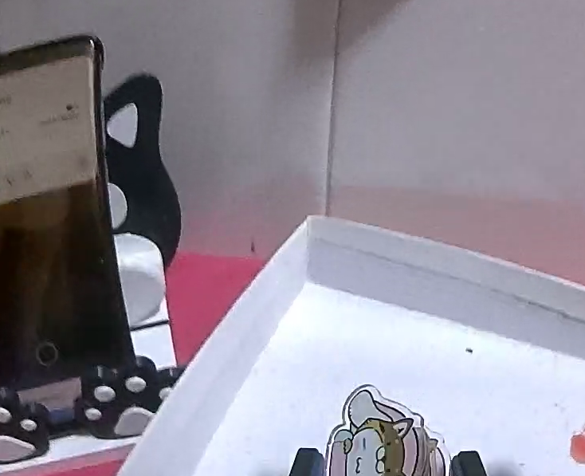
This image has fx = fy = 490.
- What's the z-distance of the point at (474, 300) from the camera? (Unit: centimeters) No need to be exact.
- Roughly 24 cm from the viewpoint.
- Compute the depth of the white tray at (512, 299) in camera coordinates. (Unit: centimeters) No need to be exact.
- It's about 23 cm away.
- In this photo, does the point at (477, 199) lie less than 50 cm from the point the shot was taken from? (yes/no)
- yes
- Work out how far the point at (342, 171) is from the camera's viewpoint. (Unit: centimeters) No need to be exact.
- About 25 cm.
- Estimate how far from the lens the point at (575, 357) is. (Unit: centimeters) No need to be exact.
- It's 22 cm away.
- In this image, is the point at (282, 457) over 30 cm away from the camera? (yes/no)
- no
